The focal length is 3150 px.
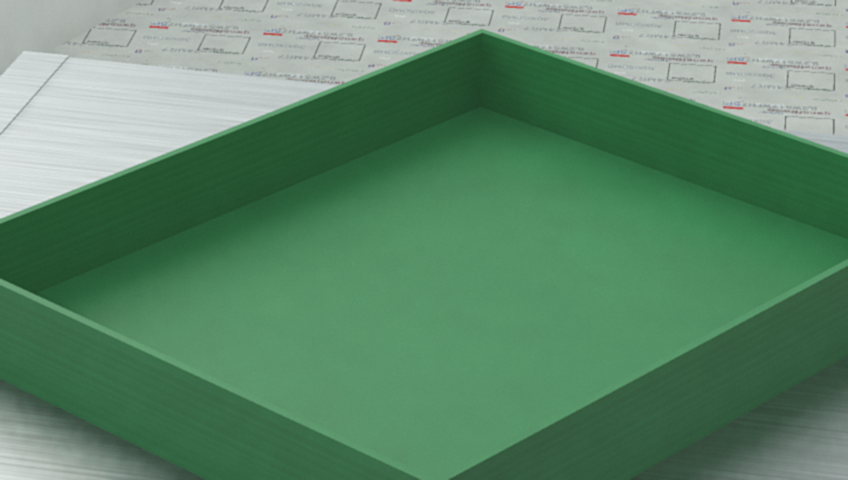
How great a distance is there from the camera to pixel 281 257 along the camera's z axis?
2.877ft

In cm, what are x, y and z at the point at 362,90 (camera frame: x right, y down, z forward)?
(-1.8, -4.4, 93.2)

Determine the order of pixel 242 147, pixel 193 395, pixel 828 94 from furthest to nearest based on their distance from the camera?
pixel 828 94 → pixel 242 147 → pixel 193 395

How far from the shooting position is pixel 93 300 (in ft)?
2.790

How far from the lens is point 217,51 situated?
4803 mm

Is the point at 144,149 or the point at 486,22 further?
the point at 486,22

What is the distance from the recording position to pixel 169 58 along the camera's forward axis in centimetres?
477.4

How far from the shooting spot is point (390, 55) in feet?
15.751

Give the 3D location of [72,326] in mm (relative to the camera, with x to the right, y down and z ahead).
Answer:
(-88, 22, 787)

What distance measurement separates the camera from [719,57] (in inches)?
189.62

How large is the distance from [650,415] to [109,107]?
272 millimetres

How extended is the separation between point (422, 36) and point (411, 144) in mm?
3935

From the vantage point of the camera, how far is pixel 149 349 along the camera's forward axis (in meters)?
0.771

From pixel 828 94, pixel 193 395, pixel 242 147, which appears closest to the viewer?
pixel 193 395

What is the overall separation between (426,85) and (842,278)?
0.181m

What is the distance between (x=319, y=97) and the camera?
918 millimetres

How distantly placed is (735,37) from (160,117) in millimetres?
3970

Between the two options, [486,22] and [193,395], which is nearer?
[193,395]

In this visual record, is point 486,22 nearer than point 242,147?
No

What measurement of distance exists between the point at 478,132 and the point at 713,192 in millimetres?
80

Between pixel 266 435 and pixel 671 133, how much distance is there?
224 millimetres

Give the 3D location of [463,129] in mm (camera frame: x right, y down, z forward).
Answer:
(12, -34, 961)

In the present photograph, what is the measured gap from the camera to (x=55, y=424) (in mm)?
793
